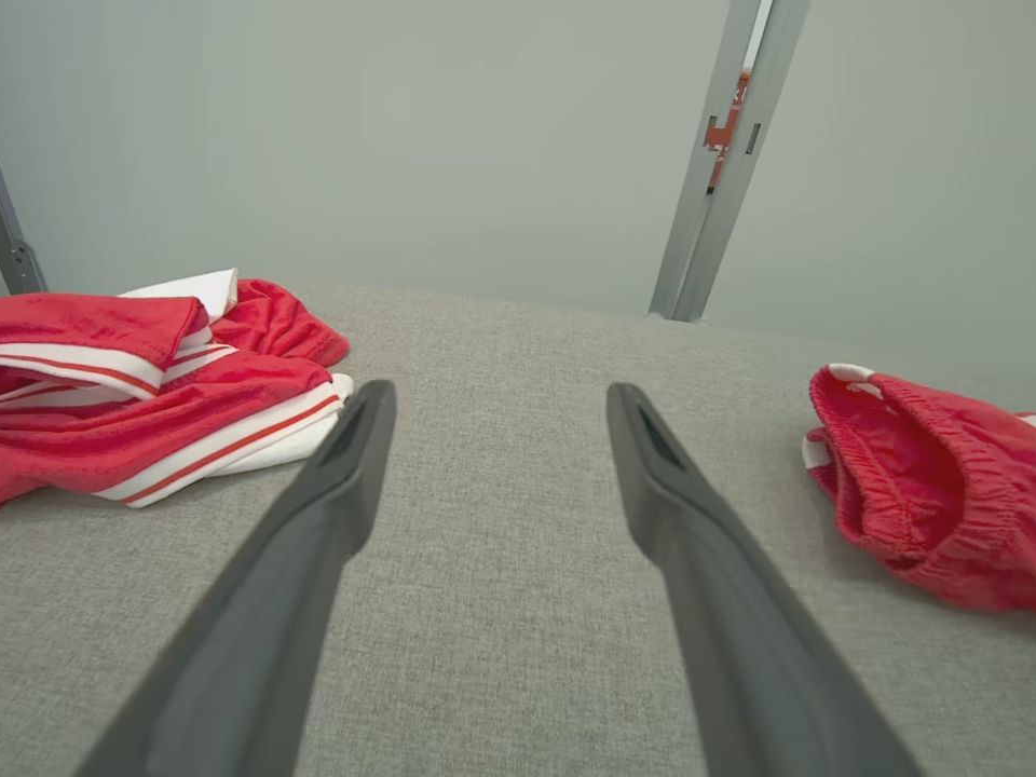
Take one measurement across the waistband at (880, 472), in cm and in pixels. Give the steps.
Real span ≈ 9.2 cm
Edge pixels: (806, 451), (1017, 513)
Span in the image = √((1017 − 806)² + (513 − 451)²) = 220 px
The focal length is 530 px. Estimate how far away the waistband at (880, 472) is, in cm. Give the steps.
Distance = focal length × real span / span in the image = 530 × 9.2 / 220 = 22.2 cm
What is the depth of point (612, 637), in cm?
19.8
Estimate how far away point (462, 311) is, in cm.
42.2
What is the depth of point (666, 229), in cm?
68.1
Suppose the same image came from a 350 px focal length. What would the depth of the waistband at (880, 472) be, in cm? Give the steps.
Distance = focal length × real span / span in the image = 350 × 9.2 / 220 = 14.6 cm
